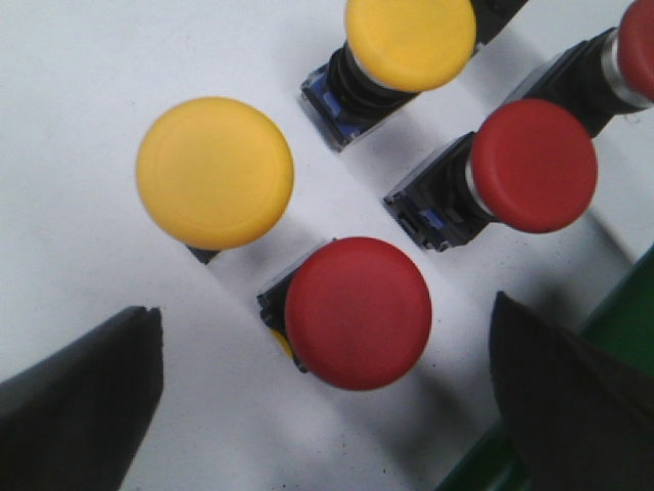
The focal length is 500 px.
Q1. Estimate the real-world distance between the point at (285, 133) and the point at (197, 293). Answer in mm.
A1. 72

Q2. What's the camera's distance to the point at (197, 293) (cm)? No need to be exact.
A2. 19

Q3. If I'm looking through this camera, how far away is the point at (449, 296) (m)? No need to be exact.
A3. 0.21

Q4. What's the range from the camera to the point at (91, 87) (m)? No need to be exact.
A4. 0.19

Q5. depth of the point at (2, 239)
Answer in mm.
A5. 181

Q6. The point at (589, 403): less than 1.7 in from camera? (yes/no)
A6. no

